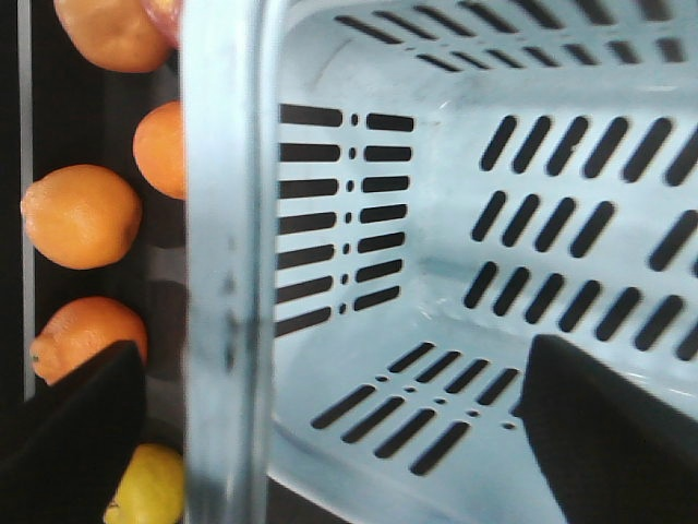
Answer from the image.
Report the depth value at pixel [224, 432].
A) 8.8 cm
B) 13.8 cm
A)
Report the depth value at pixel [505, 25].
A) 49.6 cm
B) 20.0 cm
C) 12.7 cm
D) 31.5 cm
B)
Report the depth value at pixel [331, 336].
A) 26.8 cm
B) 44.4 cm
A)
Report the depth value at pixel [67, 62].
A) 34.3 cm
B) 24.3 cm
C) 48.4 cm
C)
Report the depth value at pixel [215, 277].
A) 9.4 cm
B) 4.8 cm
A)
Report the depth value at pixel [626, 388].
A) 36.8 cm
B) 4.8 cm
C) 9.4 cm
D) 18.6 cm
C)
